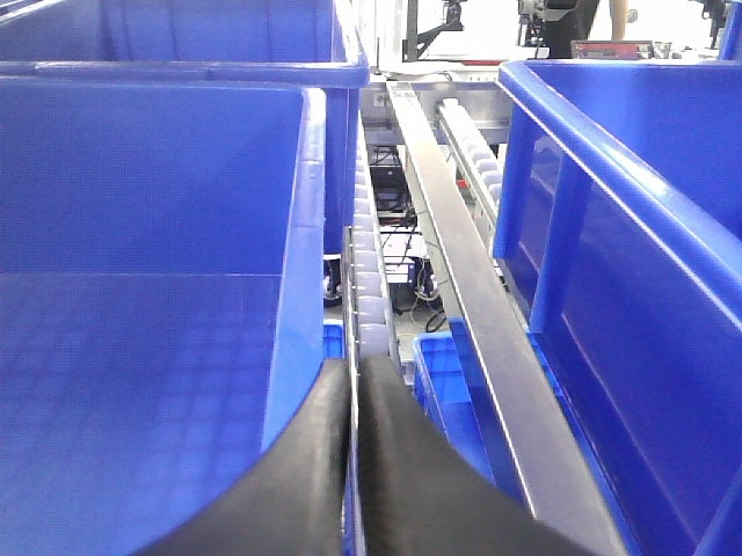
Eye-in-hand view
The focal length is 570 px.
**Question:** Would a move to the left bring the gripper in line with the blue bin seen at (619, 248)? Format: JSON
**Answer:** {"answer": false}

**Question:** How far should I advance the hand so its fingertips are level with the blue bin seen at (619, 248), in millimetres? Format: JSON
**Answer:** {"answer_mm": 179}

